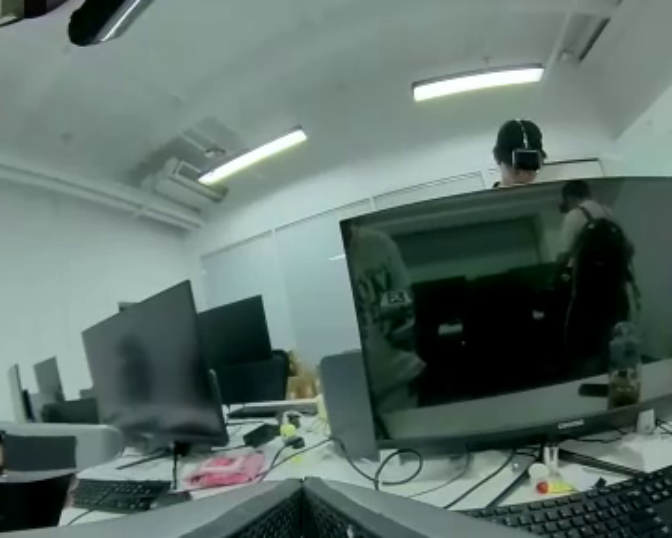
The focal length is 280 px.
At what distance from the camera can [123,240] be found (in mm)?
2946

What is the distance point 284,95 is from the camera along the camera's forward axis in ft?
9.63

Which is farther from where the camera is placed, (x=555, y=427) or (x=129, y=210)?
(x=129, y=210)

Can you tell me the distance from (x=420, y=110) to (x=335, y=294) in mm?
2312

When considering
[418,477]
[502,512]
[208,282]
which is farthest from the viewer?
[208,282]

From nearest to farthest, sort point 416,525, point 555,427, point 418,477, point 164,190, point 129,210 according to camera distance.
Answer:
1. point 416,525
2. point 555,427
3. point 418,477
4. point 129,210
5. point 164,190

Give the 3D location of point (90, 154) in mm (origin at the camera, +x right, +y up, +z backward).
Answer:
(-2632, 1455, -2476)

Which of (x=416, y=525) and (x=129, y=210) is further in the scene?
(x=129, y=210)

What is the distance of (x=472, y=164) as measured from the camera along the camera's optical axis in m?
2.93

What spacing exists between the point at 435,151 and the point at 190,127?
262.4 cm

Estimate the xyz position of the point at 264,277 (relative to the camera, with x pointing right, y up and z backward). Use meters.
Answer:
(-0.873, -0.085, -3.399)

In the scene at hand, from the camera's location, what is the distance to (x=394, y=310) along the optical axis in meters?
0.40

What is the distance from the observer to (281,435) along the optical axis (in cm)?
61.3

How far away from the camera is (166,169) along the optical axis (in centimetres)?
295.6

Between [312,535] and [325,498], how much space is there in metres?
0.02

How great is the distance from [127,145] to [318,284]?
269.5cm

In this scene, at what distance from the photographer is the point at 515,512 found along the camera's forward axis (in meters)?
0.25

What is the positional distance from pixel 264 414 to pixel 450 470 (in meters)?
0.77

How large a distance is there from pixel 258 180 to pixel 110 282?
7.210 feet

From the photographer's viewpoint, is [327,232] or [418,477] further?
[327,232]

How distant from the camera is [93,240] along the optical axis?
2.58 meters

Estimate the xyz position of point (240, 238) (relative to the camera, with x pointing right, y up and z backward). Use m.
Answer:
(-1.223, 0.429, -3.570)

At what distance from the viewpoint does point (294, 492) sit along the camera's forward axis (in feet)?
0.25
